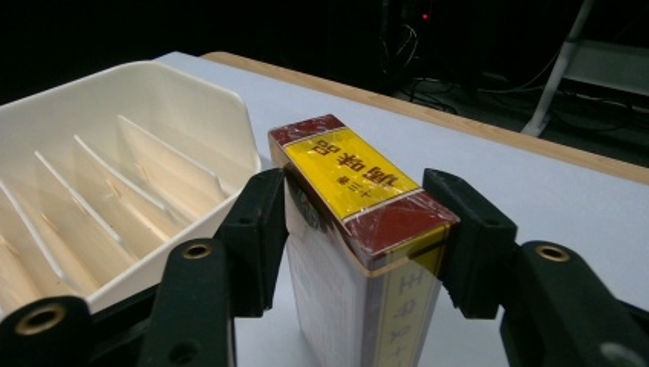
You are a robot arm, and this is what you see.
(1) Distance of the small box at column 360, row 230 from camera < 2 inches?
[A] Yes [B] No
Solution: B
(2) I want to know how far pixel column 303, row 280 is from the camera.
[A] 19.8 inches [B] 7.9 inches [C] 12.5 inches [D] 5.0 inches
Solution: D
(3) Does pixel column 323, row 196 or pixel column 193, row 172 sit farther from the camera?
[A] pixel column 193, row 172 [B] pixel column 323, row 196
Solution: A
